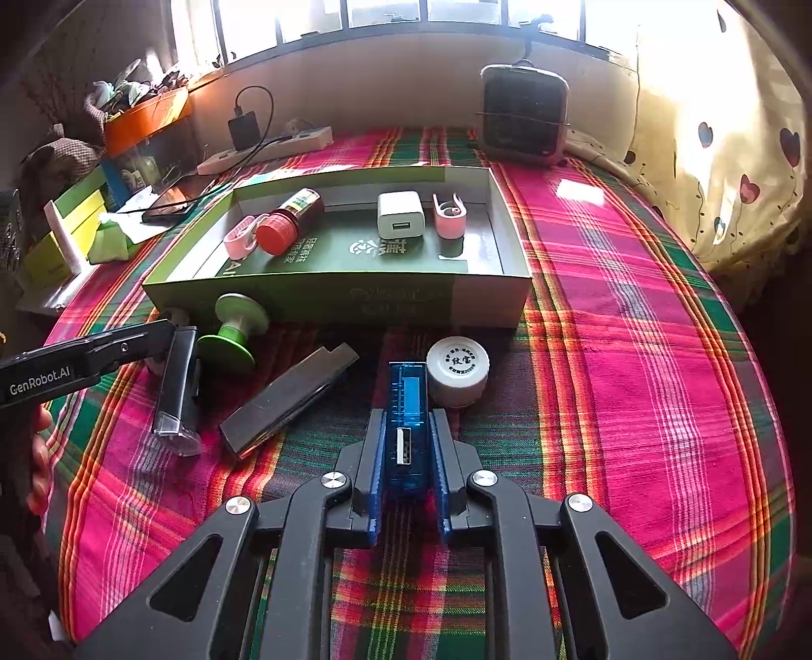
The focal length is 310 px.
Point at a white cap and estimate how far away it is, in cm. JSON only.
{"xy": [458, 373], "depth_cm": 12.5}
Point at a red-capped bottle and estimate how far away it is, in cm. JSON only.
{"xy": [284, 223], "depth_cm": 19.8}
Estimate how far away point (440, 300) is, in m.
0.148
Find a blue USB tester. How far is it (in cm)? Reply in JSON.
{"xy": [406, 406], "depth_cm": 11.3}
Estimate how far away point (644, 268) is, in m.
0.192
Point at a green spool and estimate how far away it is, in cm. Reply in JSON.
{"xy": [234, 330], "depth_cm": 14.1}
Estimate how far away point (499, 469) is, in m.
0.114
